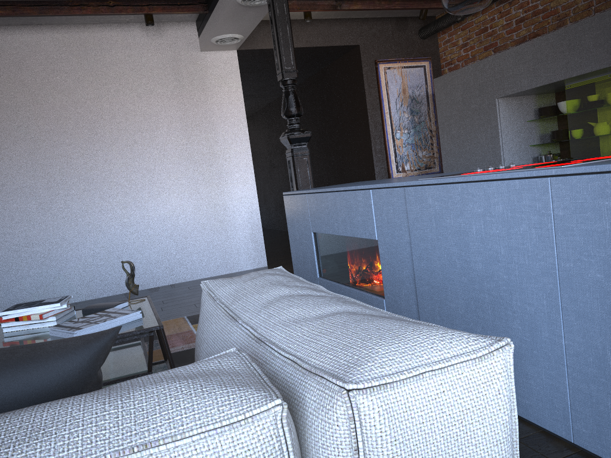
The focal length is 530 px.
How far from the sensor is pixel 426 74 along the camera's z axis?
21.6 ft

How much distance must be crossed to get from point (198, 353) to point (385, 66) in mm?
5713

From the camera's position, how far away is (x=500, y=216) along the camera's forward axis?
1.73 metres

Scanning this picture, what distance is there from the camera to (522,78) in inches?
179

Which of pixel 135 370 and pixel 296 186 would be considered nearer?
pixel 135 370

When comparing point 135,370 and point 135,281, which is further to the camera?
point 135,281

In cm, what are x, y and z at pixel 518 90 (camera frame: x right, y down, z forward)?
(186, -124, 462)

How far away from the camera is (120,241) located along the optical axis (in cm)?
546

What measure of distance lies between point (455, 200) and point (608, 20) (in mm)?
2770

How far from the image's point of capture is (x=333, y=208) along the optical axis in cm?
300

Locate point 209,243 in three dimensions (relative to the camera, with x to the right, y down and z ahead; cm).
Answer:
(-105, 12, 578)

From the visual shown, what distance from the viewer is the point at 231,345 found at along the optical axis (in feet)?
3.51

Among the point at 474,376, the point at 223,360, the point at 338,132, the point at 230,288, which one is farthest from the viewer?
the point at 338,132

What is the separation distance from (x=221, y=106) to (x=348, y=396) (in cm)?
545

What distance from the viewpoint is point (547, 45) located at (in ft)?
14.0

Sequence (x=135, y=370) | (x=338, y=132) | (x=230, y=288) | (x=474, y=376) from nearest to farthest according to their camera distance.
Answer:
(x=474, y=376)
(x=230, y=288)
(x=135, y=370)
(x=338, y=132)

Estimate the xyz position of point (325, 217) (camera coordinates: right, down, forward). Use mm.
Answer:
(119, -86, 3142)

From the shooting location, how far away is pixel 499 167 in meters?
2.32

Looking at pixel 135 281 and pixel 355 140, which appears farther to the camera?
pixel 355 140

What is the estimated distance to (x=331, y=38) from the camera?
617 centimetres

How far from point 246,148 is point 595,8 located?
3.57 meters

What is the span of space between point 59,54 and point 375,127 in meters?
3.52

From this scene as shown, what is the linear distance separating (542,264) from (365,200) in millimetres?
1136
